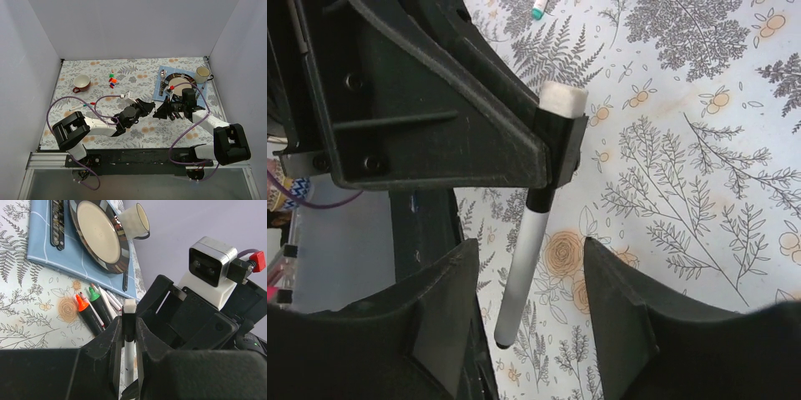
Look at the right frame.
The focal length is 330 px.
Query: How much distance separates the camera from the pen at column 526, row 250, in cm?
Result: The depth is 11.3cm.
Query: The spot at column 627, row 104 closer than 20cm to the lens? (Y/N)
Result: N
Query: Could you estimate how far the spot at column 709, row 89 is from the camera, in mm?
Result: I'd estimate 235mm.
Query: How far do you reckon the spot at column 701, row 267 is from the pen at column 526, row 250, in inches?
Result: About 5.7in, straight-line.
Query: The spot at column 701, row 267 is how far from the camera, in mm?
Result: Roughly 207mm from the viewpoint.
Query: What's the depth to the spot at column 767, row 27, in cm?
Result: 22.2cm.
